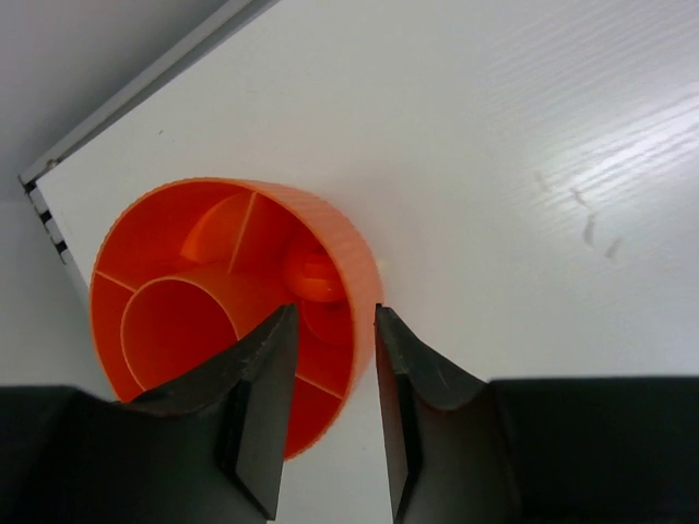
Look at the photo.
How far left or right should I steer the arm to line up with the spot at x=315, y=276? Answer in cm. Answer in a sentence. Compared with the fingertips, the spot at x=315, y=276 sits off to the side by 1.3 cm to the left.
Is the separation between the orange divided bowl at x=355, y=263 and the tool tip below 9.2 cm? Return a boolean. True
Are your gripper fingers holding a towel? No, they aren't.
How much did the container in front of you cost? I can't tell its price from this photo.
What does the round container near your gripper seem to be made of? It seems to be made of plastic.
